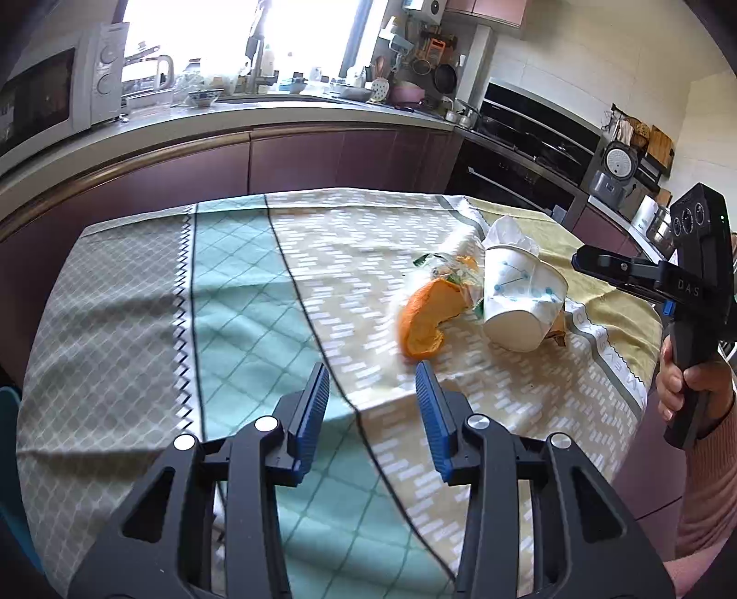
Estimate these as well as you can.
### Depth estimate for the surface at x=452, y=477, please.
around 0.06 m

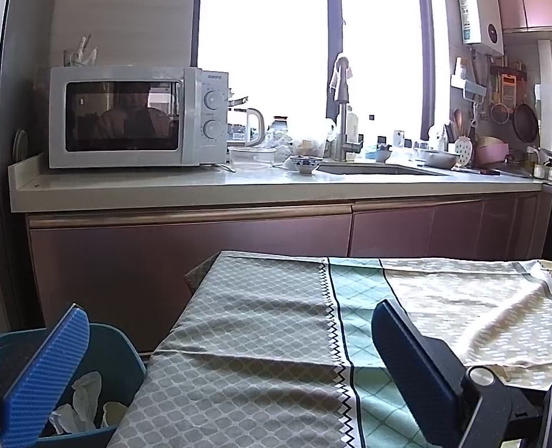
### Depth estimate for the surface at x=475, y=131, please.
around 1.83 m

